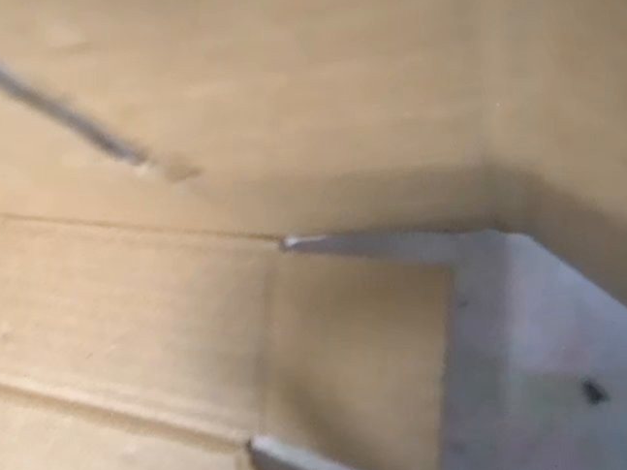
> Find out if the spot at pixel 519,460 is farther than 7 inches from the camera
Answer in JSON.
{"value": false}
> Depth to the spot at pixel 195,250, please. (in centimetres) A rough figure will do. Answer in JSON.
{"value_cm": 14}
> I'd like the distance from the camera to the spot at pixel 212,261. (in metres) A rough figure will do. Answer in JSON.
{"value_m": 0.14}
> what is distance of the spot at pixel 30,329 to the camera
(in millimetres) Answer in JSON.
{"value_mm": 152}
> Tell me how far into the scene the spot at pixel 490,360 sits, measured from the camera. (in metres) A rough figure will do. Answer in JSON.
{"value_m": 0.12}
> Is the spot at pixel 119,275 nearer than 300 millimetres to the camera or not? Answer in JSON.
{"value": true}
